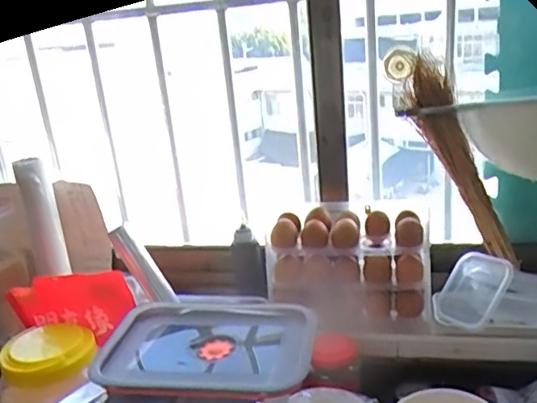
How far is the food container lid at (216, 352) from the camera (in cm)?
59.8
